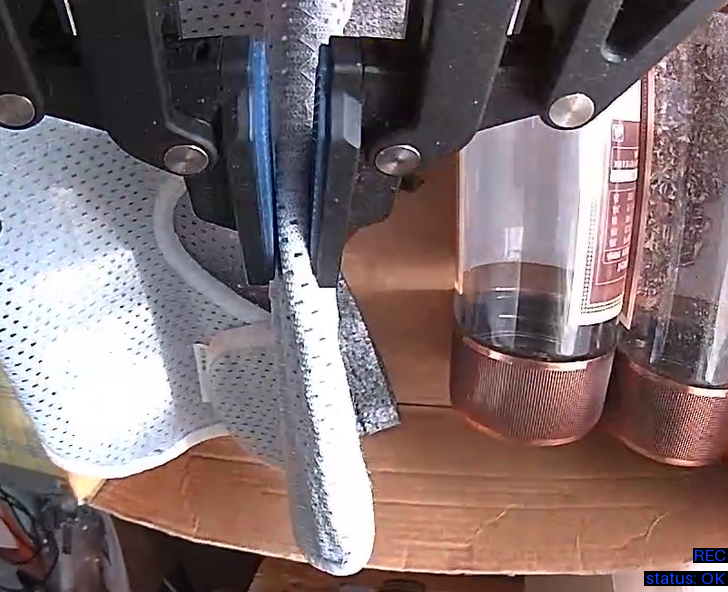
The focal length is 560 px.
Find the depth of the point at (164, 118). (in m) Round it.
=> It's 0.07 m away.
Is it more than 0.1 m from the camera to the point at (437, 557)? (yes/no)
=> Yes
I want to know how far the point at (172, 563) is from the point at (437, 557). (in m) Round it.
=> Just about 0.63 m.
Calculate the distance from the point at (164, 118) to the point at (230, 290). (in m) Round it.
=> 0.12 m
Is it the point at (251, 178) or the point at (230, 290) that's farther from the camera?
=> The point at (230, 290) is further.
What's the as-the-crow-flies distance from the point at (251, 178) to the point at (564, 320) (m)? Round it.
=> My estimate is 0.12 m.
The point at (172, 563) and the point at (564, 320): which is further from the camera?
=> The point at (172, 563), it's more distant.
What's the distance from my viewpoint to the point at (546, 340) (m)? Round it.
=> The point at (546, 340) sits about 0.18 m away.
